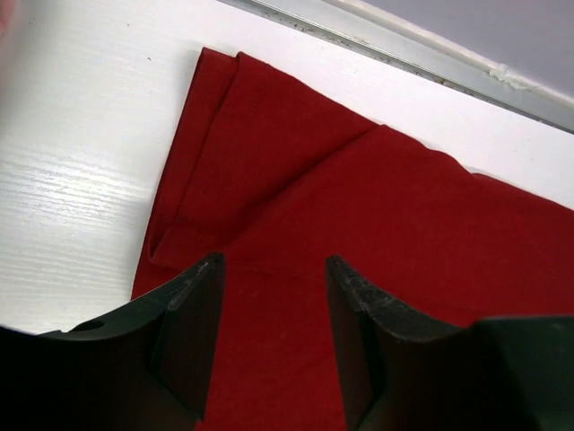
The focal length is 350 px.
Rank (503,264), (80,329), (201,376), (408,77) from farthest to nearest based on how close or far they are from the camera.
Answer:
(503,264) → (408,77) → (201,376) → (80,329)

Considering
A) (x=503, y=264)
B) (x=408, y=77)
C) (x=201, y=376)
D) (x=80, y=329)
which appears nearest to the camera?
(x=80, y=329)

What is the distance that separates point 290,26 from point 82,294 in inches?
9.09

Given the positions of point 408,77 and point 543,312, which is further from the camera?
point 543,312

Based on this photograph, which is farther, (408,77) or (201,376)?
(408,77)

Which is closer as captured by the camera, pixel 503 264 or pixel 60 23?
pixel 60 23

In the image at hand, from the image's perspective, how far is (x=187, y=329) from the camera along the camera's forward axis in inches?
3.67

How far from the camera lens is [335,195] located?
0.257 meters

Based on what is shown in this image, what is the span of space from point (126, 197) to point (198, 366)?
0.147 m

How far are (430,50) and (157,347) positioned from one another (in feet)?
1.011

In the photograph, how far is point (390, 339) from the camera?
58 mm

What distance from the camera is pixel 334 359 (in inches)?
10.54

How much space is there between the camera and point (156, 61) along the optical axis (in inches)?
8.49

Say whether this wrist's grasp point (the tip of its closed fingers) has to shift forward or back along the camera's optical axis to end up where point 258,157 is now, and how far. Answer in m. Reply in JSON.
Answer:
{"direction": "forward", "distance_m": 0.087}

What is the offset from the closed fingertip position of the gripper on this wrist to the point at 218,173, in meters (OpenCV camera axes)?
(-0.041, -0.047, 0.080)

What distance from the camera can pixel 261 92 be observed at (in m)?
0.233

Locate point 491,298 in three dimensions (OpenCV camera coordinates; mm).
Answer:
(186, 72, 321)

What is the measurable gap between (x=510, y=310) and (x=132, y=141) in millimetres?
355

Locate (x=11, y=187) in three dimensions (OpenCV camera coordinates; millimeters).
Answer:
(-158, -19, 197)

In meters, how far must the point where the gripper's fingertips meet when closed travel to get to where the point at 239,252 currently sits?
0.093

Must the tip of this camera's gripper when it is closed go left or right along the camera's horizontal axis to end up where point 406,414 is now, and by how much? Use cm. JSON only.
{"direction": "right", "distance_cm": 2.6}

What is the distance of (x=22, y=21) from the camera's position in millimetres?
193

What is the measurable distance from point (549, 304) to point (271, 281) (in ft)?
0.971

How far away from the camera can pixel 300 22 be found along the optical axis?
10.10 inches

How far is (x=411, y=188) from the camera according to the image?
10.91 inches

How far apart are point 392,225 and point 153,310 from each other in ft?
0.731

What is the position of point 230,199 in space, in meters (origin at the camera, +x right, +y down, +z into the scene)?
(-0.040, -0.014, 0.235)
